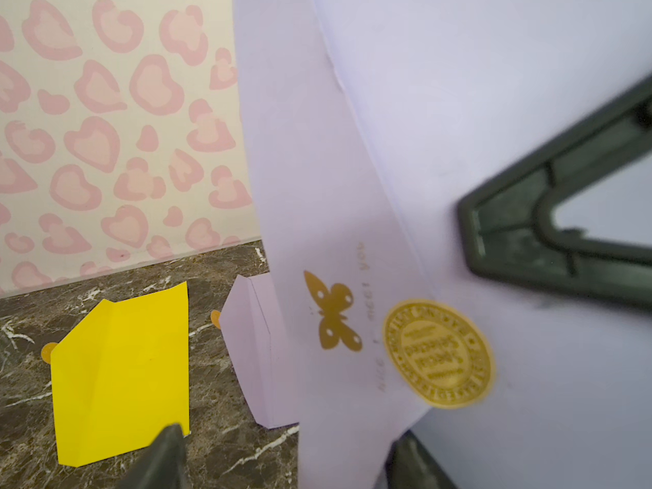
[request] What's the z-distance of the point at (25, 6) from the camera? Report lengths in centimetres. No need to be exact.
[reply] It's 36 cm away.
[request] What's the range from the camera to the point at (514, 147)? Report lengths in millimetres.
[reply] 74 mm from the camera.
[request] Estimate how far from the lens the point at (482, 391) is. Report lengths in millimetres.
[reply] Depth: 72 mm.
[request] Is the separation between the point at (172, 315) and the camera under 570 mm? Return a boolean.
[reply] true
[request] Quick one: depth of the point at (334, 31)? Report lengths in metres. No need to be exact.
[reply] I'd say 0.09 m.
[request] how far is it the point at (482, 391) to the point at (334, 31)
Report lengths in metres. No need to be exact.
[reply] Estimated: 0.08 m.
